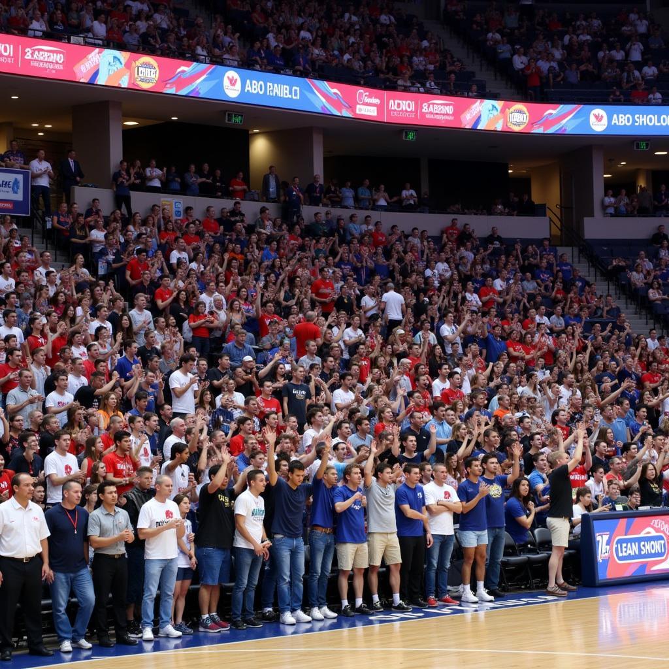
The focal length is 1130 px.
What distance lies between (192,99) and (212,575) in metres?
15.0

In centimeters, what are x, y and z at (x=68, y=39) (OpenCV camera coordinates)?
(-525, -582, 2230)

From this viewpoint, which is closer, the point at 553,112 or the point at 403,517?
the point at 403,517

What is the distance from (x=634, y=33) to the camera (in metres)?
32.8

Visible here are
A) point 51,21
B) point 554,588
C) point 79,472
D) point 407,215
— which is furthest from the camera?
point 407,215

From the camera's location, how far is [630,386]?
2098 centimetres

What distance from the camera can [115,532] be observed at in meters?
11.4

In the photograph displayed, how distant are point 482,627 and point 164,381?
6.16 m

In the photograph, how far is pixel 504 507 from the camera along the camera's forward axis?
14.5m

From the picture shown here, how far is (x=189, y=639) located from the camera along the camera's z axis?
11.6m

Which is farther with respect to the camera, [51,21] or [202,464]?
[51,21]

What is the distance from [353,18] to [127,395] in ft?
58.5

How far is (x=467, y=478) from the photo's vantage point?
46.8 ft

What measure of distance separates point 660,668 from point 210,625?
4.69 m

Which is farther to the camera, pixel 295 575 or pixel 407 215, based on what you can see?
pixel 407 215

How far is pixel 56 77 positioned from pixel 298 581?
1332 cm

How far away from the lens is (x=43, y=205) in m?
21.3

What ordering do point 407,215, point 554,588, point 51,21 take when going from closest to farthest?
point 554,588 < point 51,21 < point 407,215

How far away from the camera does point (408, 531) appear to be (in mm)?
13461

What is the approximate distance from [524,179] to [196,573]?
2666 cm

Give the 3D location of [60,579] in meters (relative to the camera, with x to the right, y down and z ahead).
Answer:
(-2.70, 2.42, 11.12)

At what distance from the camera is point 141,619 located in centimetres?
1195

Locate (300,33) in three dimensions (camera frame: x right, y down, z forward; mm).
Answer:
(-843, -7391, 27750)
